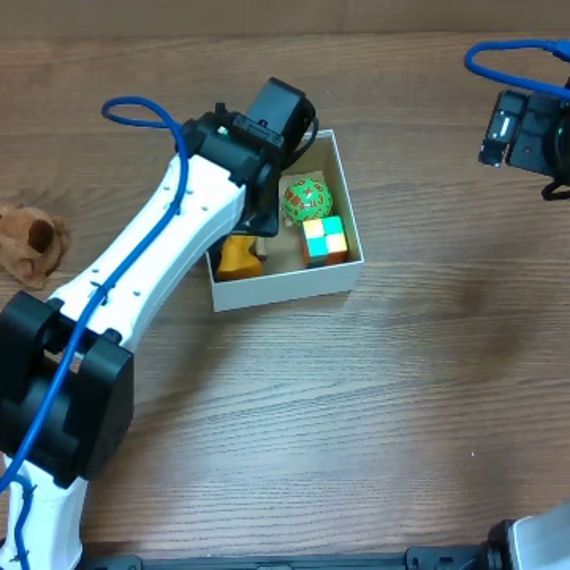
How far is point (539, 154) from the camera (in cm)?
64.1
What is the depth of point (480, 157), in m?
0.671
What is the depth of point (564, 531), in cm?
58.3
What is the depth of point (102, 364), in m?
0.460
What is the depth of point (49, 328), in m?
0.507
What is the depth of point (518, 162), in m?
0.643
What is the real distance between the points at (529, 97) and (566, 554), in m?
0.387
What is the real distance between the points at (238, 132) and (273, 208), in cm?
18.7
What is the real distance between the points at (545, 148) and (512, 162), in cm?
2.9
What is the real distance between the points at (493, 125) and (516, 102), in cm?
2.9
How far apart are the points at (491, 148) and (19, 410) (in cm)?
47.1
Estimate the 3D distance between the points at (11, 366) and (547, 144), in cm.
47.5
